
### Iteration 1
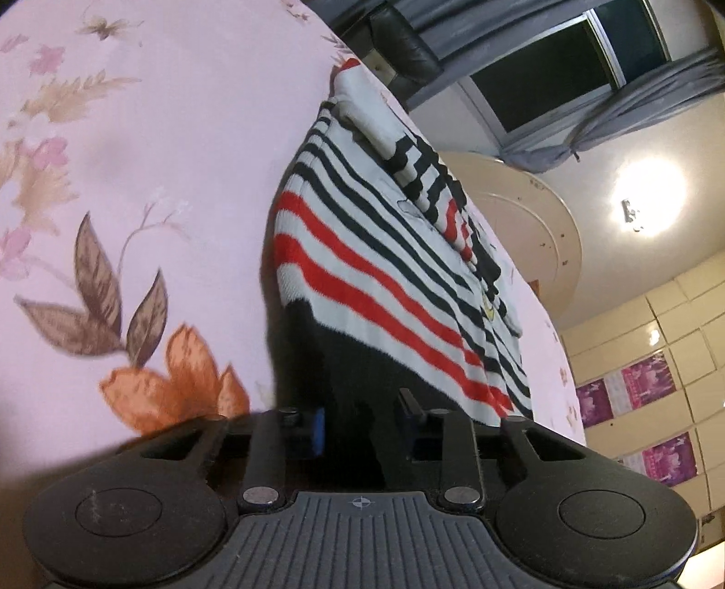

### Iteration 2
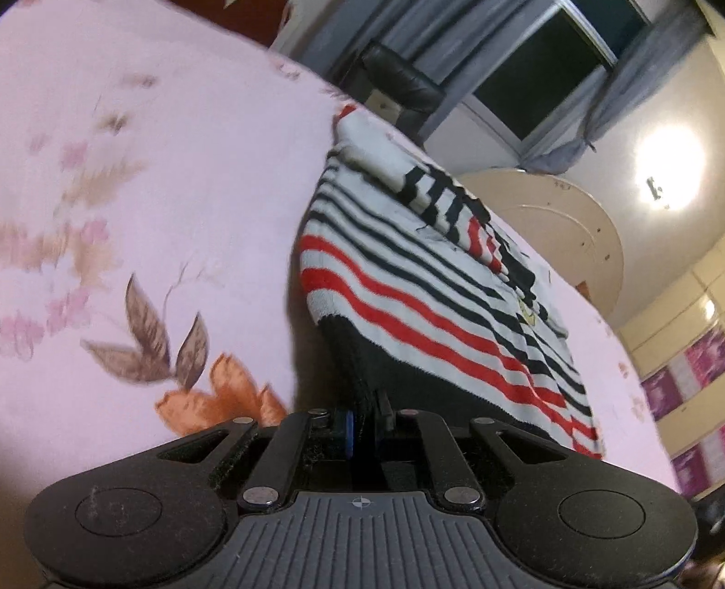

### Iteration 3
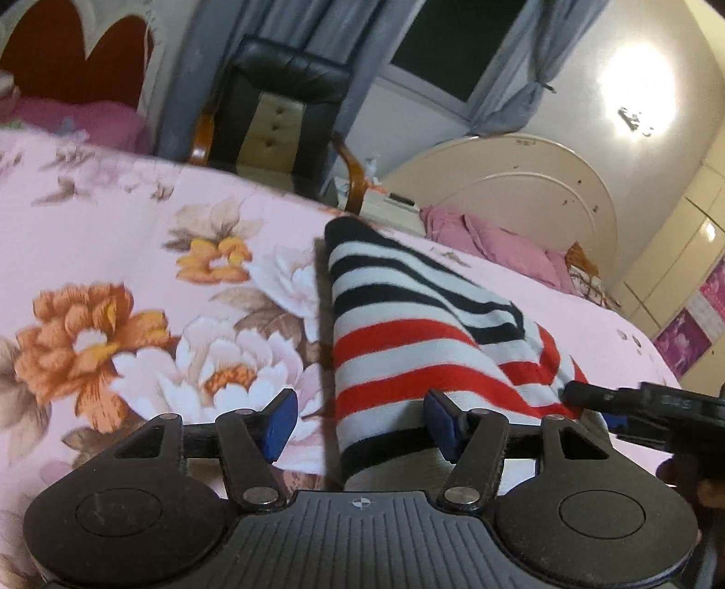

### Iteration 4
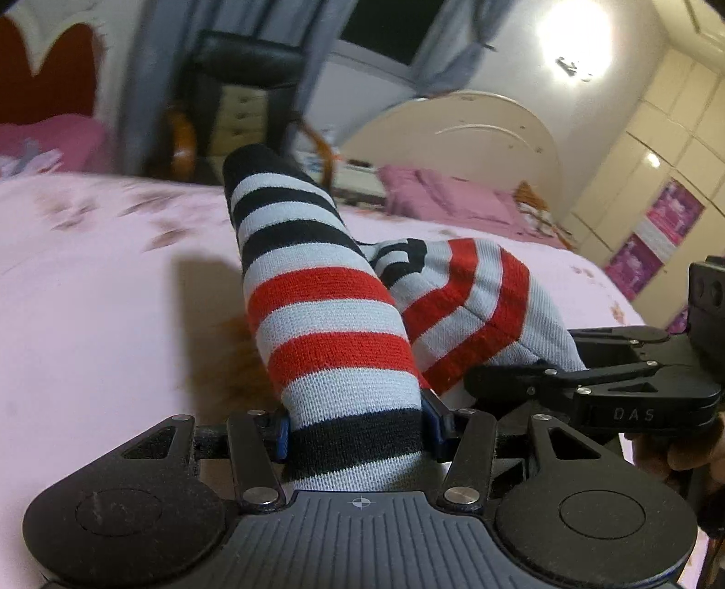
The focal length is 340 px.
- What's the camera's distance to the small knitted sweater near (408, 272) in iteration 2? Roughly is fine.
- 27 centimetres
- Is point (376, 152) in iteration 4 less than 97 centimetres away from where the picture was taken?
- nope
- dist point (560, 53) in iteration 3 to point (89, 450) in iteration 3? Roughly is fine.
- 189 centimetres
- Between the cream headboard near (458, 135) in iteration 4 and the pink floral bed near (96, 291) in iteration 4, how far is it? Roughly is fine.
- 192 centimetres
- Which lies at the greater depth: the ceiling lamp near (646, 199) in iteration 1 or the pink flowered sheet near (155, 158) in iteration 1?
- the ceiling lamp
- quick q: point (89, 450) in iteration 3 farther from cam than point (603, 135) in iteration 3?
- nope
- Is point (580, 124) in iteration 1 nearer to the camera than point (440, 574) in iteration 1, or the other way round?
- point (440, 574) in iteration 1
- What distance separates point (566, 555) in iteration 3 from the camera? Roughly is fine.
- 4 centimetres
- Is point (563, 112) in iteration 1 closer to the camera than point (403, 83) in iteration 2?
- nope
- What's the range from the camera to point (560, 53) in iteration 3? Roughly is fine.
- 111 centimetres
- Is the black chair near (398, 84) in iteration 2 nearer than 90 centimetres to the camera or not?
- nope
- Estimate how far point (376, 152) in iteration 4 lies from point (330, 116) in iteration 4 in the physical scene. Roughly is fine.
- 31 centimetres
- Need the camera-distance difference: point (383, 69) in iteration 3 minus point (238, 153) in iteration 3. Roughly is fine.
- 21 centimetres
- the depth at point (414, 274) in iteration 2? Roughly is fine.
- 28 centimetres
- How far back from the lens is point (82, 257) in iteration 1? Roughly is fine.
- 8 centimetres
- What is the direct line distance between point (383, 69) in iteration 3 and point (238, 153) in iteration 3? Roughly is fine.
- 75 centimetres
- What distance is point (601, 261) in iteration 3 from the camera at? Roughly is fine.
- 206 centimetres
